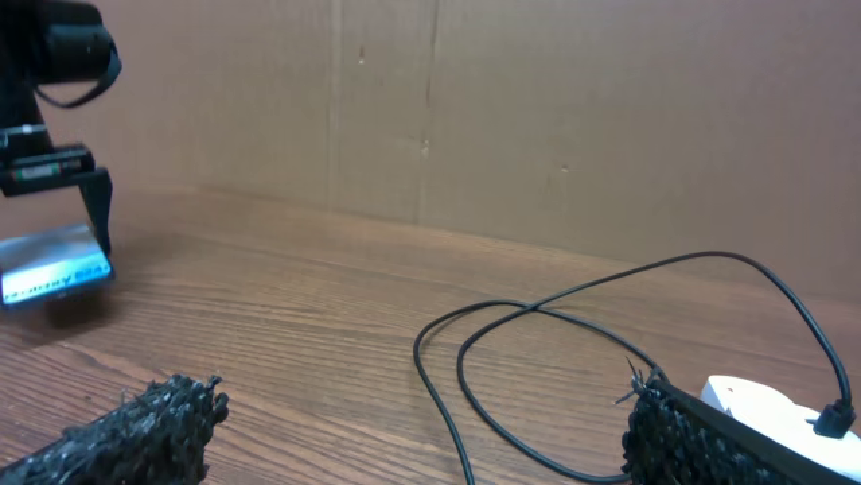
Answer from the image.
Operator question: is the black plug on the right of the gripper?
Answer: yes
How far in front of the end effector tip, along its axis, is the black plug? Report lengths in inches. Number only.
Answer: 4.9
